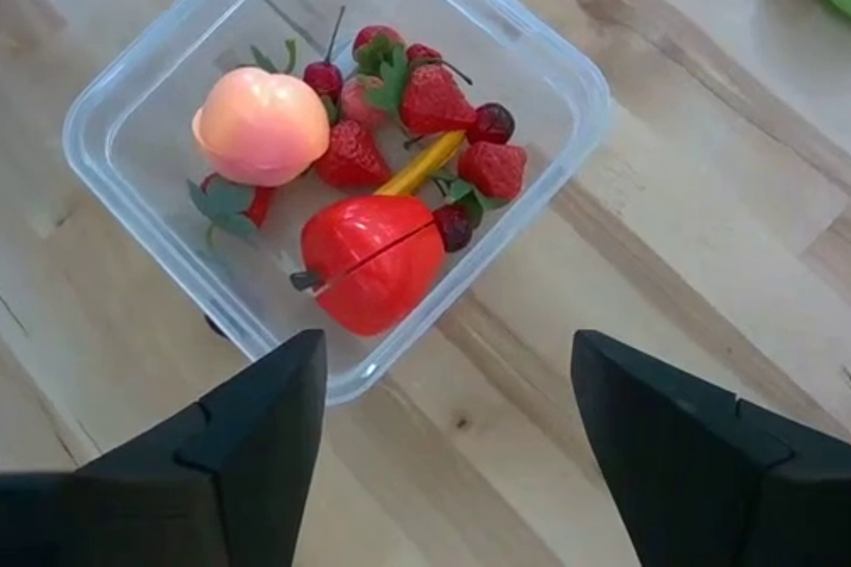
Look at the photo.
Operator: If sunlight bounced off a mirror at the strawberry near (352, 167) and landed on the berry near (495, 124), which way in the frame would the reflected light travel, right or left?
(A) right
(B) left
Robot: (A)
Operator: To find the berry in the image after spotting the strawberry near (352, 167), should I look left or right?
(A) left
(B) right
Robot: (B)
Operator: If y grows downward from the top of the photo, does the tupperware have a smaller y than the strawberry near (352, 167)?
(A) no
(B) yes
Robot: (B)
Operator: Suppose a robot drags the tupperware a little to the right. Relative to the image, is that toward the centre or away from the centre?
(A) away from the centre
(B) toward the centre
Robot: (B)
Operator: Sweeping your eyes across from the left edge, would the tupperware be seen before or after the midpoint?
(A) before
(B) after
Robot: (A)
